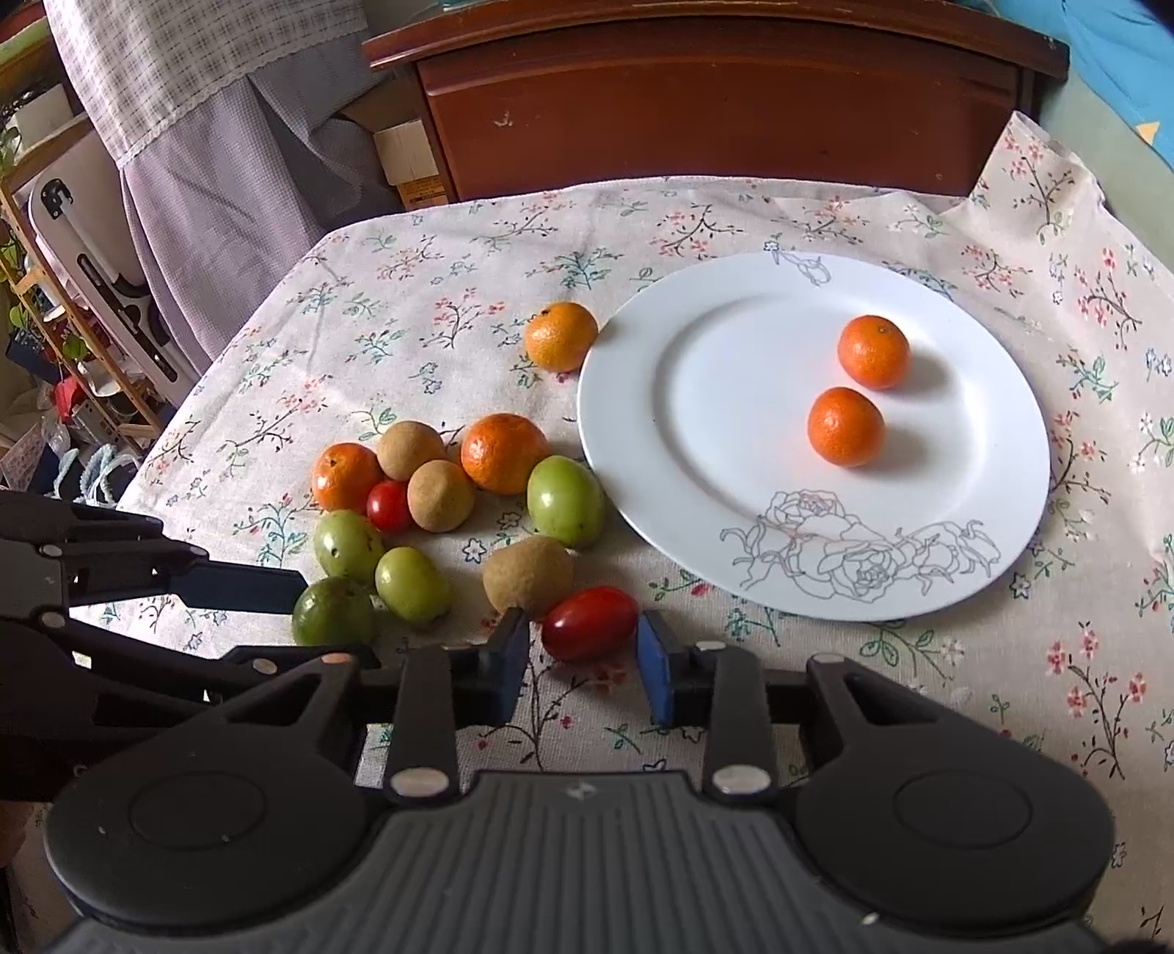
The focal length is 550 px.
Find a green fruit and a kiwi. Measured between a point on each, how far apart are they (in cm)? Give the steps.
Green fruit: at (564, 498), depth ≈ 18.1 cm
Kiwi: at (532, 574), depth ≈ 16.8 cm
Gap across the image ≈ 2.5 cm
Depth gap = 18.1 − 16.8 = 1.3 cm
Distance = √(gap across the image² + depth gap²) = √(2.5² + 1.3²) = 2.8 cm
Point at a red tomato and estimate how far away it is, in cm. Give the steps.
Pixel: (593, 621)
Opposite edges: (542, 640), (639, 608)
Size in the image = √((639 − 542)² + (640 − 608)²) = 102 px
True size ≈ 3.1 cm
Distance = focal length × true size / size in the image = 550 × 3.1 / 102 = 16.7 cm
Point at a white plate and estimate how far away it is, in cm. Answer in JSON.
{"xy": [703, 379], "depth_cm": 22.7}
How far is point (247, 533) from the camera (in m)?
0.23
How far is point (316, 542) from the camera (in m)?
0.19
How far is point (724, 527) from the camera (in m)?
0.18
